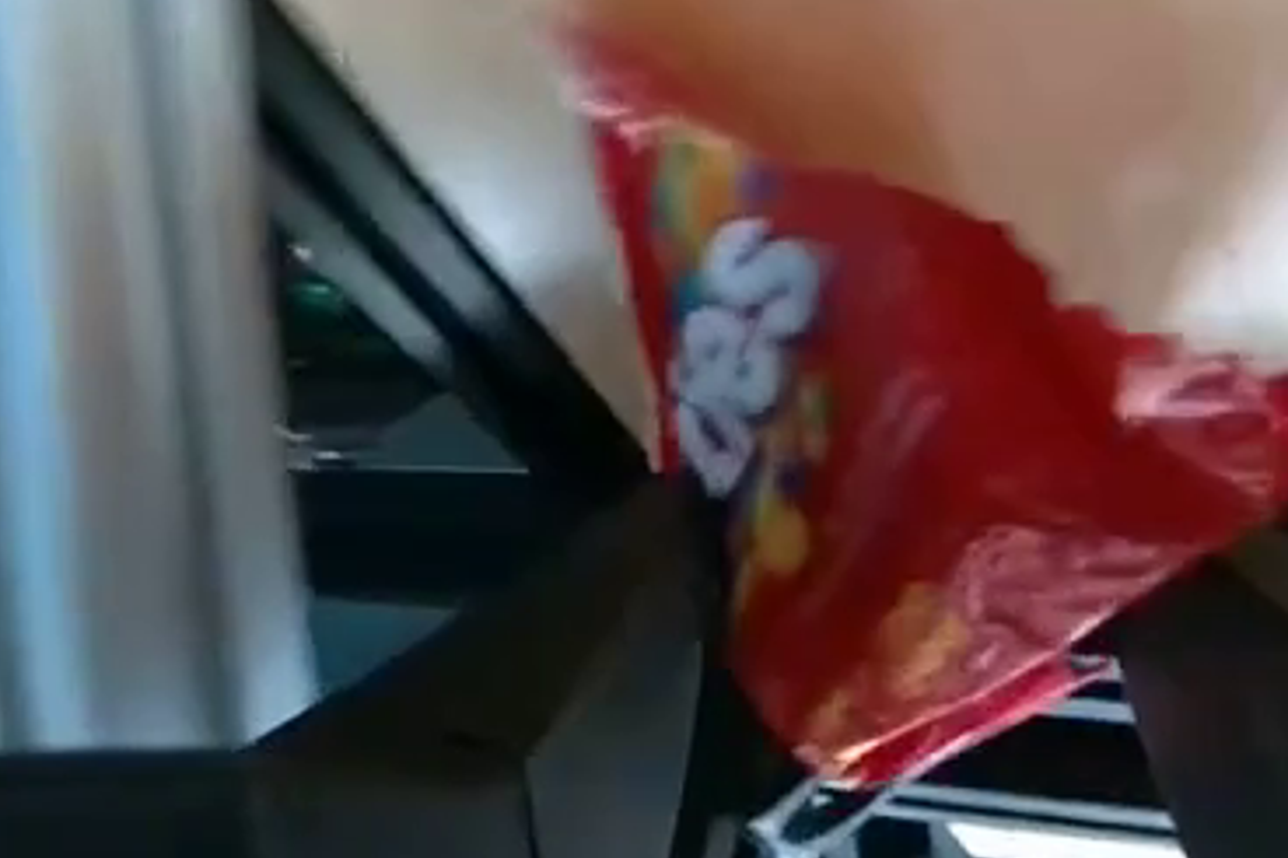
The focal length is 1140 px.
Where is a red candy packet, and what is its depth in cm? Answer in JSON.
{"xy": [981, 460], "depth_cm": 9.0}
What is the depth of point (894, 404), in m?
0.093
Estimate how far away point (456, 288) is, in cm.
11.8
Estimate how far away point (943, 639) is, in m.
0.093
